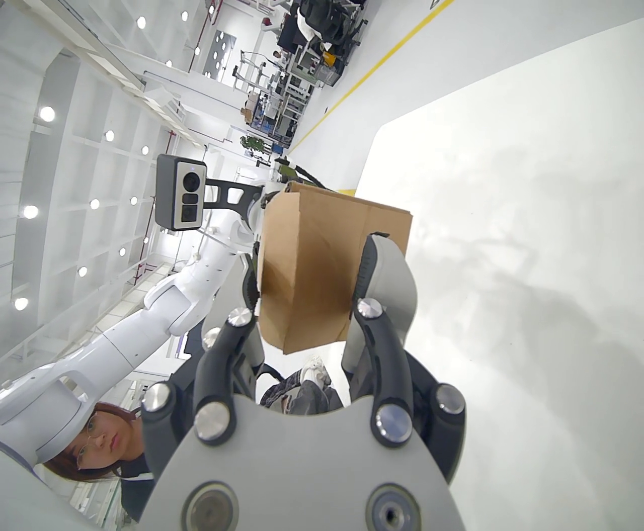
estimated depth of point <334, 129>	286.8 cm
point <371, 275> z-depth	9.8 cm
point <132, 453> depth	61.2 cm
